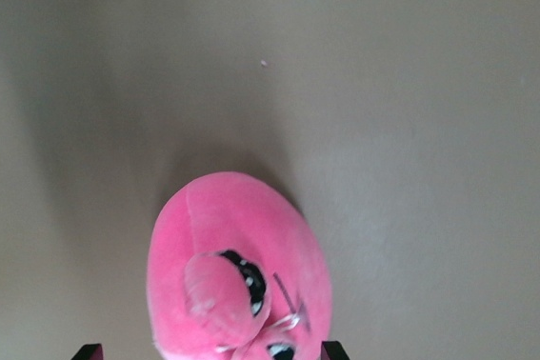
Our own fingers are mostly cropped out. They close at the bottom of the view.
Input: Lateral shift needed to align the end effector with the toy in cm?
Output: right 1.3 cm
Input: How far does the hand have to reach forward to get level with the toy?
a. 5.6 cm
b. 3.3 cm
Output: b. 3.3 cm
Input: wrist camera vertical offset from the gripper's centerline to the toy
(in cm)
Output: up 1.4 cm
